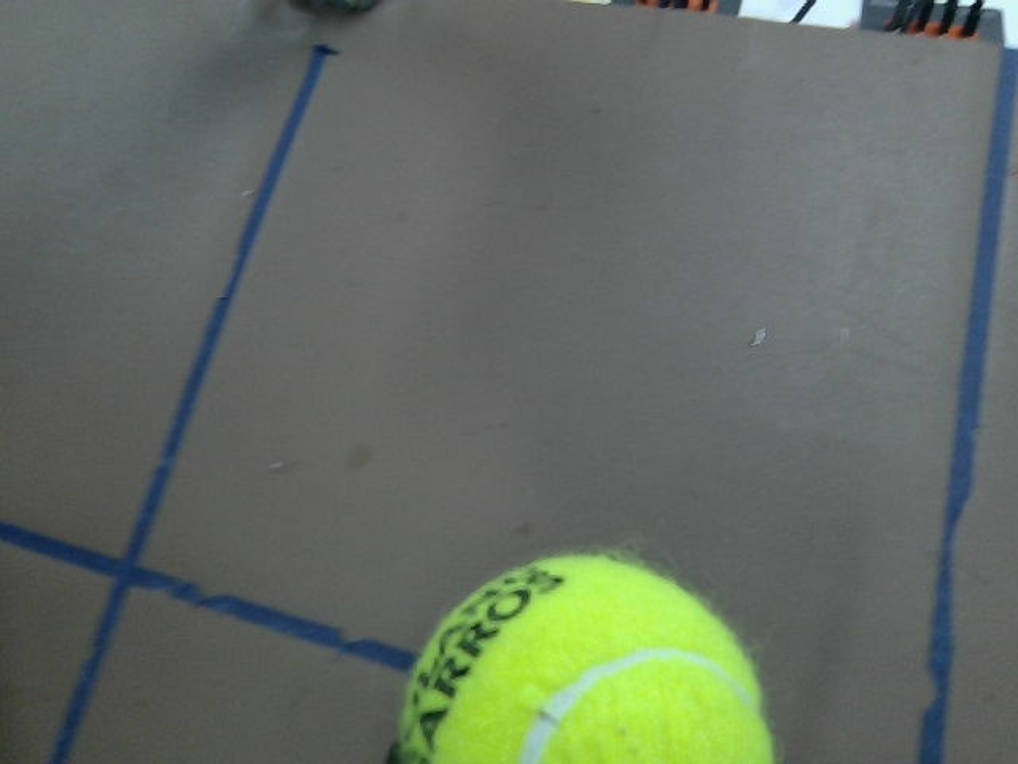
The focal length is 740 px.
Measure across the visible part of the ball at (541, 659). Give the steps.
Real span ≈ 7.2 cm
Endpoints: (419, 659), (748, 659)
Span in the image = 748 - 419 = 329 px
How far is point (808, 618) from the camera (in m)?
0.334
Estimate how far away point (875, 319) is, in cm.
36.9
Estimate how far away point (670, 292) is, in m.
0.390
